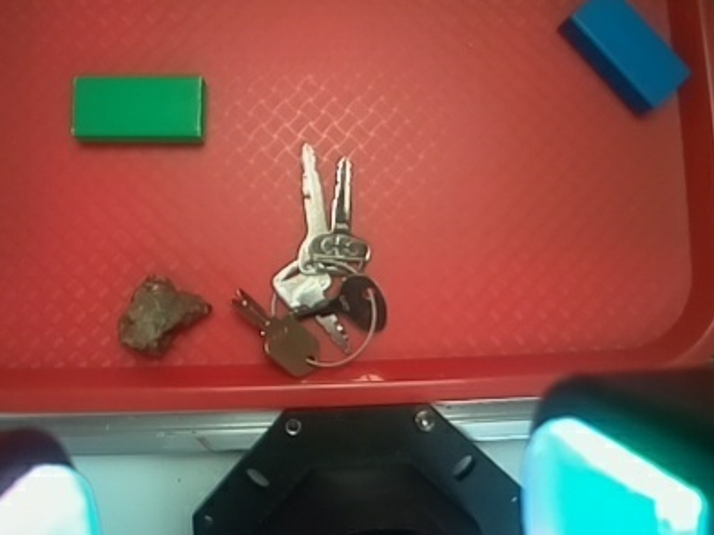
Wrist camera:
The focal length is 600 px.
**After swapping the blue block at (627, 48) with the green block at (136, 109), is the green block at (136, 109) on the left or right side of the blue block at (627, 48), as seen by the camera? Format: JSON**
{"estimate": "right"}

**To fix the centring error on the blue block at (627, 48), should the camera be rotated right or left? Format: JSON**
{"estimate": "right"}

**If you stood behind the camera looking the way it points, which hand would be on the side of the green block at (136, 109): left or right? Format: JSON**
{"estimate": "left"}

